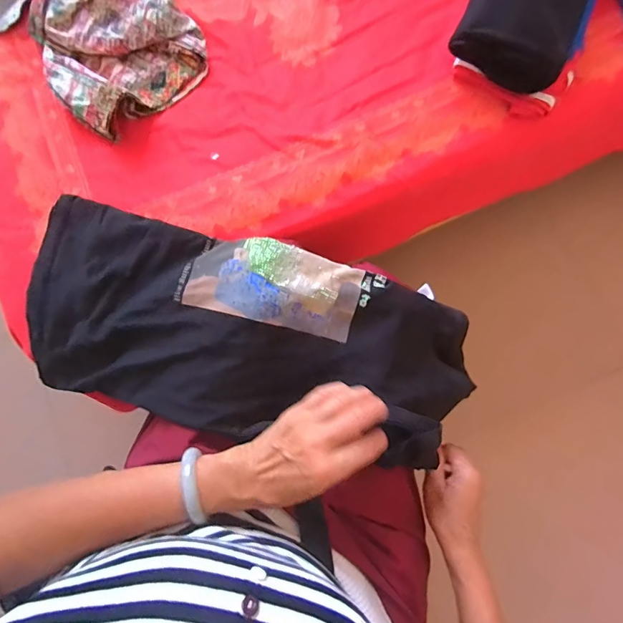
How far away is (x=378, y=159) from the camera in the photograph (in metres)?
0.490

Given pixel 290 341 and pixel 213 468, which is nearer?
pixel 213 468

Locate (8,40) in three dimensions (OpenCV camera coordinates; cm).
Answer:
(-39.6, -35.4, 52.6)

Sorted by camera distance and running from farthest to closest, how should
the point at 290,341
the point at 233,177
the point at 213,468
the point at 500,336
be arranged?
1. the point at 500,336
2. the point at 233,177
3. the point at 290,341
4. the point at 213,468

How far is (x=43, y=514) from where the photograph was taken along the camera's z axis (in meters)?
0.310

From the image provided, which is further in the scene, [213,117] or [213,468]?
[213,117]

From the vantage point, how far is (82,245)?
1.496 feet

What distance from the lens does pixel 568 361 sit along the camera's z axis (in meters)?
1.055

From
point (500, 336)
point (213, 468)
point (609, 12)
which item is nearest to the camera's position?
point (213, 468)

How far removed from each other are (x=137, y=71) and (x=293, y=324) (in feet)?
1.285

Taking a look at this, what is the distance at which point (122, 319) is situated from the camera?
445 mm

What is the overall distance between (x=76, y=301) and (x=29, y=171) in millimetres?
179

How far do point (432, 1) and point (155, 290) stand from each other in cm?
52.6

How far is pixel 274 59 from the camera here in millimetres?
527

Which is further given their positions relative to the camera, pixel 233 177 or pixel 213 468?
pixel 233 177

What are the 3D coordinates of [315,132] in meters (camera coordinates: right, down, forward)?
(0.005, -0.220, 0.493)

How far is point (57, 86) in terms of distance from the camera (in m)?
0.491

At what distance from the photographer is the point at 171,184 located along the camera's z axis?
48.5 cm

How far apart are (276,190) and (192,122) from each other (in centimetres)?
14.7

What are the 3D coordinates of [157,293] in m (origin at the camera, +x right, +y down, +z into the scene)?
(-0.171, -0.020, 0.447)

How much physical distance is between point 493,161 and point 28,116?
23.63 inches

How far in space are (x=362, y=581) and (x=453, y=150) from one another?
488 millimetres

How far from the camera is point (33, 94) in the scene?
51.5 centimetres
